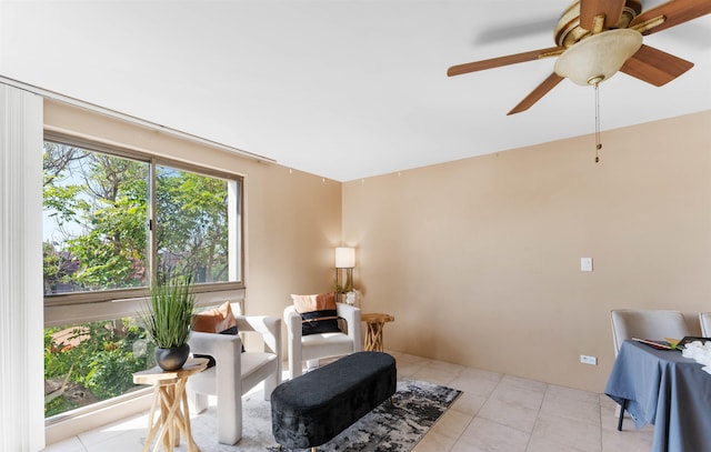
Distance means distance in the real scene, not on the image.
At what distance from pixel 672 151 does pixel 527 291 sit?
1.67 metres

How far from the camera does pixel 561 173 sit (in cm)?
310

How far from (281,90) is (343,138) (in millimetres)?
978

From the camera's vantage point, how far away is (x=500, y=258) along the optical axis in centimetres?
342

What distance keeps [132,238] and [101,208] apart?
317 millimetres

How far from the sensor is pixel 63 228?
7.64ft

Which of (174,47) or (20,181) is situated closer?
(174,47)

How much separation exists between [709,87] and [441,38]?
2.06 metres

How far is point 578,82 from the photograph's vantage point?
151cm

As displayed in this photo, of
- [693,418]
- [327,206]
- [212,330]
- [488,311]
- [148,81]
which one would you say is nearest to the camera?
[693,418]

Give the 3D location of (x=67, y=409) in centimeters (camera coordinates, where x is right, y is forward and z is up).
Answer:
(-208, 231, -132)

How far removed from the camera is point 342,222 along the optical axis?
15.6 feet

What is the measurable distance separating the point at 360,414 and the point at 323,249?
255 cm

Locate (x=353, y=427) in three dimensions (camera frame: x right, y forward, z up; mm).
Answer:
(-12, 2357, -1482)

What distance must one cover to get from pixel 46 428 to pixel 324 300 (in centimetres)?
226

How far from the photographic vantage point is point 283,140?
3.05 m

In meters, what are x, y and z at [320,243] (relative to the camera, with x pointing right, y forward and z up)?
(-0.48, 4.39, -0.24)

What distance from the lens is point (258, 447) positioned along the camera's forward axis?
2.12 meters

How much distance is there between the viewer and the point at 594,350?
9.51ft

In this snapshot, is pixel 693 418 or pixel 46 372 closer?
pixel 693 418

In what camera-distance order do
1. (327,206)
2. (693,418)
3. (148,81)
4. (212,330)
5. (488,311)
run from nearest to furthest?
1. (693,418)
2. (148,81)
3. (212,330)
4. (488,311)
5. (327,206)

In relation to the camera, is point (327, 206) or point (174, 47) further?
point (327, 206)

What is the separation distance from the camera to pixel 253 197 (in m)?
3.58
